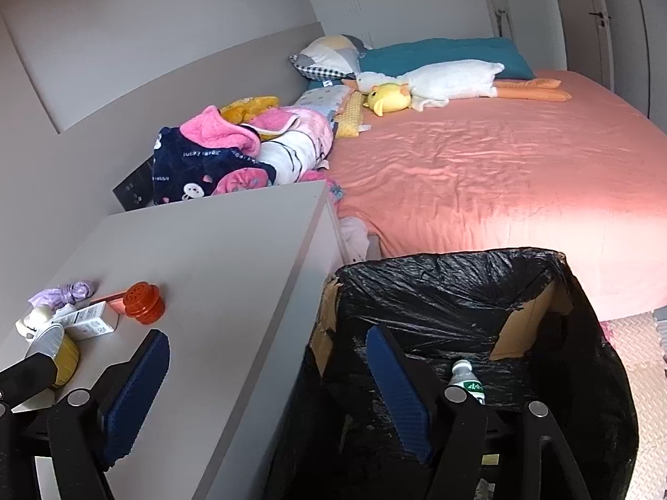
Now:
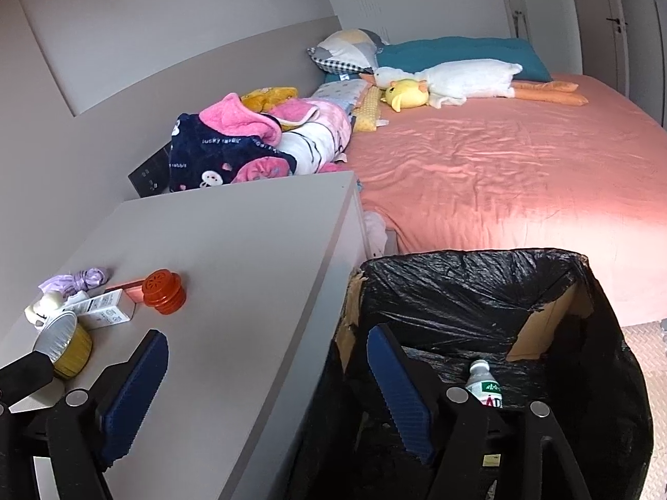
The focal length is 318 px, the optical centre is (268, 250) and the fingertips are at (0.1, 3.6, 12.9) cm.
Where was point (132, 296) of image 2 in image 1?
[115, 308]
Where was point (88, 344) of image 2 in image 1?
[75, 355]
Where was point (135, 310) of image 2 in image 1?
[118, 321]
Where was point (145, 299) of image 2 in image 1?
[126, 310]
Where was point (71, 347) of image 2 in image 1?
[59, 357]
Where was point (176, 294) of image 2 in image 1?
[155, 305]
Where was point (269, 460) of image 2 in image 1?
[243, 462]
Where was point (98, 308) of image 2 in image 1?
[84, 320]
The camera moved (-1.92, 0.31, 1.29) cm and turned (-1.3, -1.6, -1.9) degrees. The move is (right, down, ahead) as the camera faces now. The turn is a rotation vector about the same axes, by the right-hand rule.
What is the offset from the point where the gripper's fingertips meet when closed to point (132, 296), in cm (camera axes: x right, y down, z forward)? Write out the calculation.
In image 1: (115, 308)
Lens distortion: too large to triangulate
Estimated depth ≈ 32.9 cm
Right of the camera ≈ -15.2 cm
Down from the camera ≈ 5.2 cm
Offset = (right, down, depth) − fingertips = (-15.2, 5.2, 32.9) − (0.1, 3.6, 12.9) = (-15.3, 1.6, 20.0) cm
Would the fingertips close on that exact spot? no
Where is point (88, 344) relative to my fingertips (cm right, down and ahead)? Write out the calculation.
In image 1: (75, 355)
Lens distortion: too large to triangulate
Estimated depth ≈ 29.1 cm
Right of the camera ≈ -19.3 cm
Down from the camera ≈ 10.2 cm
Offset = (right, down, depth) − fingertips = (-19.3, 10.2, 29.1) − (0.1, 3.6, 12.9) = (-19.4, 6.6, 16.2) cm
Would the fingertips close on that exact spot? no
